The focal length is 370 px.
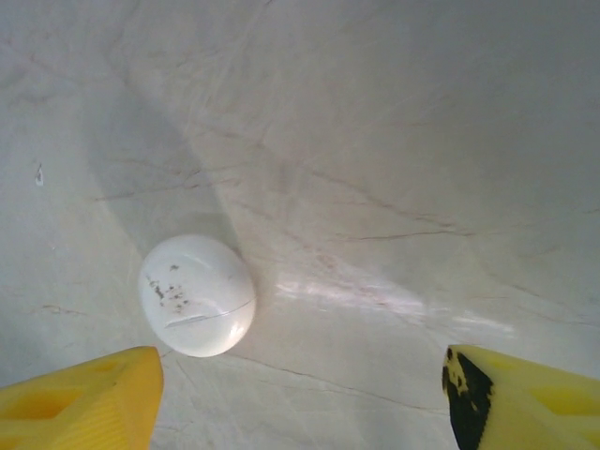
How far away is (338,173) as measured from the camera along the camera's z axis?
0.415ft

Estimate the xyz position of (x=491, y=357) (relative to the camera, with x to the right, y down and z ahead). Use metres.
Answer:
(0.043, 0.029, 0.081)

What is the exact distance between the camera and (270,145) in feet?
0.434

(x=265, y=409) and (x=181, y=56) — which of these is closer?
(x=181, y=56)

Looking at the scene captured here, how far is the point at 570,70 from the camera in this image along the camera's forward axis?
0.322 feet

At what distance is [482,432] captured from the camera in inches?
2.93

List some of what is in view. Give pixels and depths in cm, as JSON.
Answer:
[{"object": "white pebble-shaped case", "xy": [198, 294], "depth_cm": 13.6}]

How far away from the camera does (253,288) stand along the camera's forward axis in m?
0.143

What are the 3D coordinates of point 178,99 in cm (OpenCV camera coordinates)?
(-4.5, -4.9, 14.1)

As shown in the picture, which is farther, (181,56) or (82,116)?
(82,116)

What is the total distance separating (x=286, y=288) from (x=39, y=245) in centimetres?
13.7

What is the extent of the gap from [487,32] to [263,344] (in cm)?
13.4

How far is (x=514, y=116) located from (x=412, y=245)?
0.048 m

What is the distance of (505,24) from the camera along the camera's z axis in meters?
0.101

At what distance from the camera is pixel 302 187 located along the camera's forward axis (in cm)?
13.2

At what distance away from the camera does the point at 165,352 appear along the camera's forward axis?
0.176m

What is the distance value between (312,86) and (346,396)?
0.118 m

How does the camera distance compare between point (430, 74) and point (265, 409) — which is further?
point (265, 409)
